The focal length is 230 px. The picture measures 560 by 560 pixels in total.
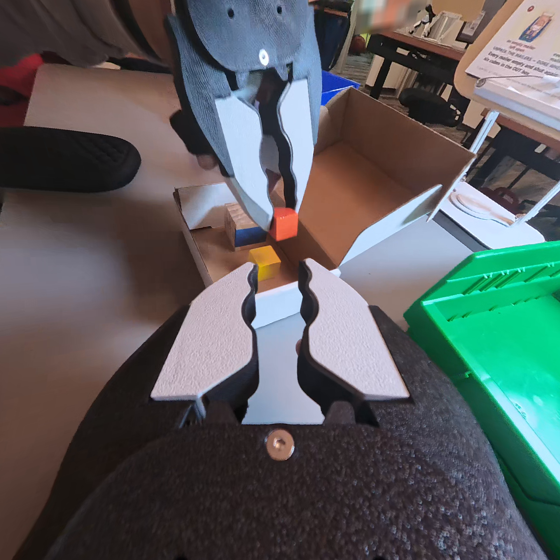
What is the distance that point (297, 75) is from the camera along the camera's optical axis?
0.149 m

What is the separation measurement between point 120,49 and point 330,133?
0.205 m

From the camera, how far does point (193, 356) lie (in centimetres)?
7.3

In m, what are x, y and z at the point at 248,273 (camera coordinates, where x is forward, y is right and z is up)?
(0.115, -0.015, 0.003)

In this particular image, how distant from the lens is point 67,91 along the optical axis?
0.459m

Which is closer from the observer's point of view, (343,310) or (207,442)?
(207,442)

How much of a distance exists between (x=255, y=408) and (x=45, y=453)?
12.8 centimetres

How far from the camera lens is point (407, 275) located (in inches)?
11.81

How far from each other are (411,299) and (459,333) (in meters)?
0.057

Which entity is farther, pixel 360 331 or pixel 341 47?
pixel 341 47

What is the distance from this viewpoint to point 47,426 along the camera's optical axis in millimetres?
149

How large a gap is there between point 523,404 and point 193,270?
1.108ft

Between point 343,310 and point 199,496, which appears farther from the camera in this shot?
point 343,310

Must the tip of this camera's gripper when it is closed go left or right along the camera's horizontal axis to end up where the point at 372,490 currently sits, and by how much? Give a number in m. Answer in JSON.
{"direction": "right", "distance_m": 0.018}

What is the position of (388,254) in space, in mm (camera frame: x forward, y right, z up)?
(320, 148, 35)

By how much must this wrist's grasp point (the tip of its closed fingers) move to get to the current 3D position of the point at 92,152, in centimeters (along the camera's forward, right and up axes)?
(16.7, -24.8, 16.0)

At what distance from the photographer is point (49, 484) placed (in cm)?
13.4

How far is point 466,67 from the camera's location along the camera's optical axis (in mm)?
382

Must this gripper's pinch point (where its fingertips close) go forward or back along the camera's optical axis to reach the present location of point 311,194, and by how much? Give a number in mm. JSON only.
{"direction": "forward", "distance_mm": 110}

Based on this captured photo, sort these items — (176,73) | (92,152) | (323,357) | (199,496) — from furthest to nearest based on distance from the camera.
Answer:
(92,152) → (176,73) → (323,357) → (199,496)

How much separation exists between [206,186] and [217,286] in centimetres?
18.4

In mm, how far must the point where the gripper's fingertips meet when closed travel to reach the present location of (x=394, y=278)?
206

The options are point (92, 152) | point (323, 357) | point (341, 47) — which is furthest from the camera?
point (341, 47)

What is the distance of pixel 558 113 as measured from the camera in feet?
0.951

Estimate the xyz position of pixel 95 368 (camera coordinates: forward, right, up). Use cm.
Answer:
(17.4, -13.7, -6.6)

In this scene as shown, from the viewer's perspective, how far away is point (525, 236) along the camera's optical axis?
411 millimetres

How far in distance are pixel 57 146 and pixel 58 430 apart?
1.138ft
